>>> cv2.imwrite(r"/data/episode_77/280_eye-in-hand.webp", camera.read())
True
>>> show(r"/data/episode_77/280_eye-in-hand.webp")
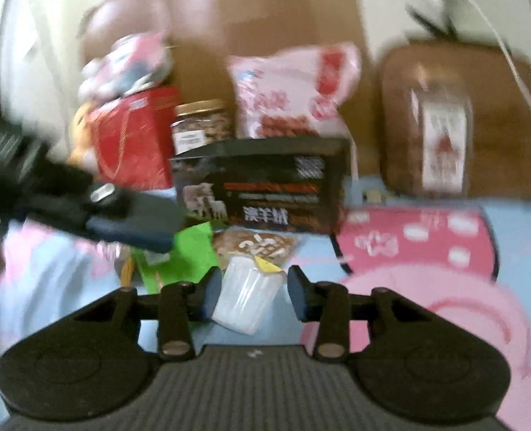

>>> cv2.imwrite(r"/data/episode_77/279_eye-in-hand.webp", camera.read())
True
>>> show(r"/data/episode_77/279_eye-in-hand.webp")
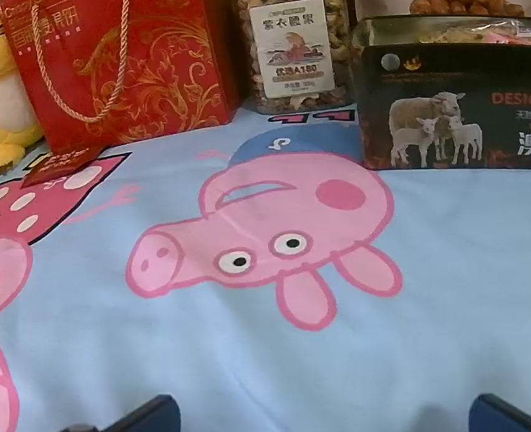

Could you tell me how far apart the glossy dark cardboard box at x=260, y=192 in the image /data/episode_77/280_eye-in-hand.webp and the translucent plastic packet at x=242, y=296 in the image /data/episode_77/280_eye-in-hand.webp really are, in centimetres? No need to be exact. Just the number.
15

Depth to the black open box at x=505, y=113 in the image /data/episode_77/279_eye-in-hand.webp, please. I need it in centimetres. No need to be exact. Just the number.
25

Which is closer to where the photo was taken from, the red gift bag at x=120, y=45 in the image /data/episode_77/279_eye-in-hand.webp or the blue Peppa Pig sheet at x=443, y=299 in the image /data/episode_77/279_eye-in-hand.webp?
blue Peppa Pig sheet

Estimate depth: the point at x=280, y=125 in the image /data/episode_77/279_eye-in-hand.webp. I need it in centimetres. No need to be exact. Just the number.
39

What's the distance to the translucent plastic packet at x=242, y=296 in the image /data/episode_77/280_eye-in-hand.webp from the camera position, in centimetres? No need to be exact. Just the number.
14

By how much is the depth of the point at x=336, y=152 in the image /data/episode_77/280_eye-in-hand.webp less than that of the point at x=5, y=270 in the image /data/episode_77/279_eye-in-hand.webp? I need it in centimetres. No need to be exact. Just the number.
7

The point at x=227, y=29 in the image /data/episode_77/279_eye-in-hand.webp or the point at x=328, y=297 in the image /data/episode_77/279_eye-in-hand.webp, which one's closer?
point at x=328, y=297 in the image /data/episode_77/279_eye-in-hand.webp

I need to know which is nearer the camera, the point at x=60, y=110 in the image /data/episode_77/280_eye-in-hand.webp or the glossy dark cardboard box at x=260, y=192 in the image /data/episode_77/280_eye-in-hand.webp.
glossy dark cardboard box at x=260, y=192 in the image /data/episode_77/280_eye-in-hand.webp

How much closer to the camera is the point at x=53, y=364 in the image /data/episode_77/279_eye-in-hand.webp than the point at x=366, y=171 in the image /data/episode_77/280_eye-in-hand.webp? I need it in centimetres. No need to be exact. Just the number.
24

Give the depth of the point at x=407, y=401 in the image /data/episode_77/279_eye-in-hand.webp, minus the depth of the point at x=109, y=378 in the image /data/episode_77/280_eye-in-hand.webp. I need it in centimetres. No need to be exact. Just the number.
11

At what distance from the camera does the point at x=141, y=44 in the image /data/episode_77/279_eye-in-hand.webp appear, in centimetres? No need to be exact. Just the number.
39

